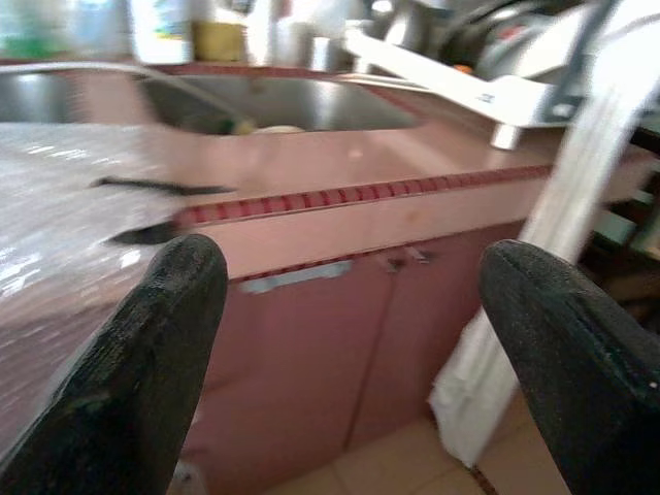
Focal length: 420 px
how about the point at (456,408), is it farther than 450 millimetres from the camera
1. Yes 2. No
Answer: 1. Yes
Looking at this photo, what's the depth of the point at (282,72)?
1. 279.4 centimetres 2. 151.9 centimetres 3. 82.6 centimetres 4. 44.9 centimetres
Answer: 3. 82.6 centimetres
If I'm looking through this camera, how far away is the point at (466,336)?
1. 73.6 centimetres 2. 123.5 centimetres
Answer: 1. 73.6 centimetres
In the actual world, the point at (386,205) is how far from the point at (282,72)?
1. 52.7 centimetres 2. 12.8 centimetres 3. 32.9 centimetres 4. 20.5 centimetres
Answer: 1. 52.7 centimetres
